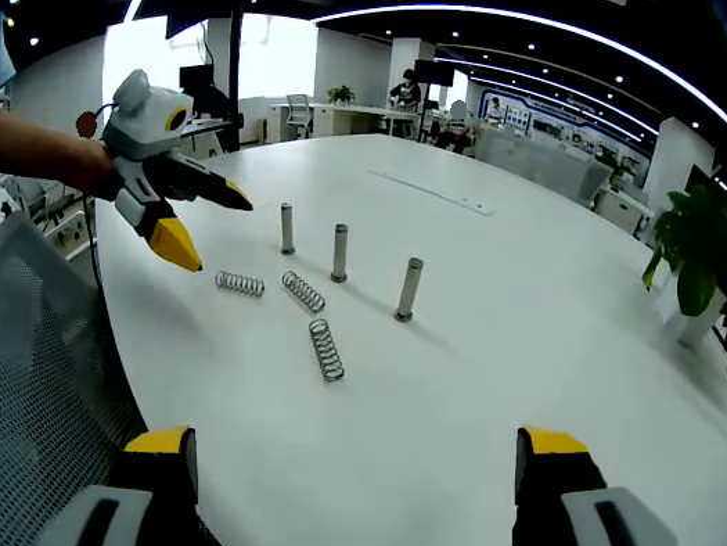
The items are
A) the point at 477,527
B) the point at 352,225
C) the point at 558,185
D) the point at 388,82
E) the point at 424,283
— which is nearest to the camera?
the point at 477,527

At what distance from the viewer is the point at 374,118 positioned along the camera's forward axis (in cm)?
391.5

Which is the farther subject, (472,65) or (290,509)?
(472,65)

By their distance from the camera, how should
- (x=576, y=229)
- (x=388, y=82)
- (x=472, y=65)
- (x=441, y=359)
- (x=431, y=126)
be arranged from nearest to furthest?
(x=441, y=359) → (x=576, y=229) → (x=431, y=126) → (x=388, y=82) → (x=472, y=65)

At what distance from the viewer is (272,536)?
0.333ft

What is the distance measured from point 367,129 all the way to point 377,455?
4401mm

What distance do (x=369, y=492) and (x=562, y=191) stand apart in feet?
3.58

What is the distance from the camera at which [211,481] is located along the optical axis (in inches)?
4.76

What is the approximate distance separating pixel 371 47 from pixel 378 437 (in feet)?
21.64

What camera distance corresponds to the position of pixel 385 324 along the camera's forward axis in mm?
249

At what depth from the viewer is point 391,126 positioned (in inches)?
143.54

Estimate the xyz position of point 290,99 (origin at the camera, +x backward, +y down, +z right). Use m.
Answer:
(-3.763, -2.651, -1.082)

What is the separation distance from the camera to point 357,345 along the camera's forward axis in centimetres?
22.7

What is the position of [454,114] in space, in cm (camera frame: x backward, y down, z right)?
(-381.7, -242.5, 137.8)

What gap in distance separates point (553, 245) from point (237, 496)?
0.56 m

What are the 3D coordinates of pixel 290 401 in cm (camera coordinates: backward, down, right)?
(-17.8, 8.5, -4.9)

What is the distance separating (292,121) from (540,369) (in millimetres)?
4593

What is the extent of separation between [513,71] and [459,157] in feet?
20.33

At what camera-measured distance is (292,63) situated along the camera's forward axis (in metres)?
3.98

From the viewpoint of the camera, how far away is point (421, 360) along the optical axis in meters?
0.22

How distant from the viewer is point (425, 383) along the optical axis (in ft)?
0.66

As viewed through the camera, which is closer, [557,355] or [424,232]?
[557,355]

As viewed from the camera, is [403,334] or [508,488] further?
[403,334]
